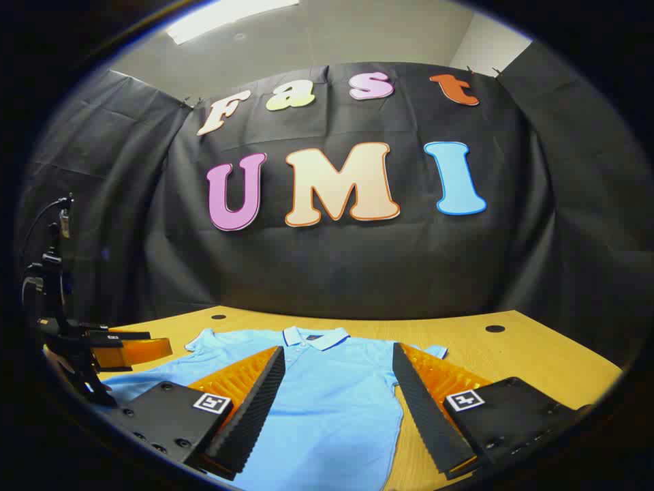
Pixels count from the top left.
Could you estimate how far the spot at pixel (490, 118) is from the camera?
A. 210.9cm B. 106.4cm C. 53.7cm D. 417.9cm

C

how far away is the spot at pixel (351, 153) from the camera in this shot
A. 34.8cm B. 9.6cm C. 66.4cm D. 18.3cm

C

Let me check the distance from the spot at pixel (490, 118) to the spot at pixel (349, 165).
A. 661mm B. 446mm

A

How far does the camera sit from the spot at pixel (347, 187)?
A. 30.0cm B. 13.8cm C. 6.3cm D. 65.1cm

D

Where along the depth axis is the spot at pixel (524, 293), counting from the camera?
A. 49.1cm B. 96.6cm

A

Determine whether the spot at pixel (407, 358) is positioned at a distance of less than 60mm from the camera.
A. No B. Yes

A

